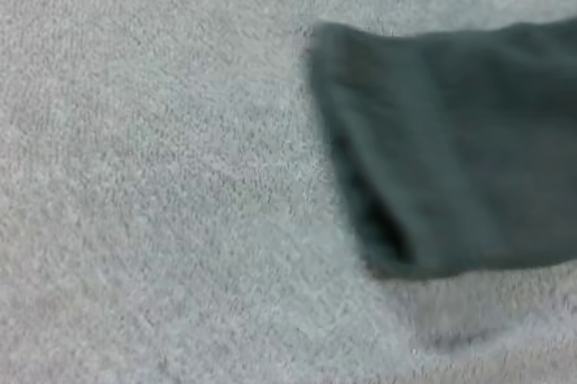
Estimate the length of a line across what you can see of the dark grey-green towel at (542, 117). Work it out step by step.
Real span ≈ 14.0 cm
Opposite edges: (529, 23), (562, 260)
Span in the image = √((562 − 529)² + (260 − 23)²) = 239 px
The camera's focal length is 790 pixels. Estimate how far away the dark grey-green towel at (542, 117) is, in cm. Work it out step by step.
Distance = focal length × real span ÷ span in the image = 790 × 14.0 ÷ 239 = 46.3 cm
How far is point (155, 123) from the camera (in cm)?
32.8
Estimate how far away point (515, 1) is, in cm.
46.6
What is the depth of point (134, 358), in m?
0.300
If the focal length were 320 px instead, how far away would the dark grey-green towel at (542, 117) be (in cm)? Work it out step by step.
Distance = focal length × real span ÷ span in the image = 320 × 14.0 ÷ 239 = 18.7 cm
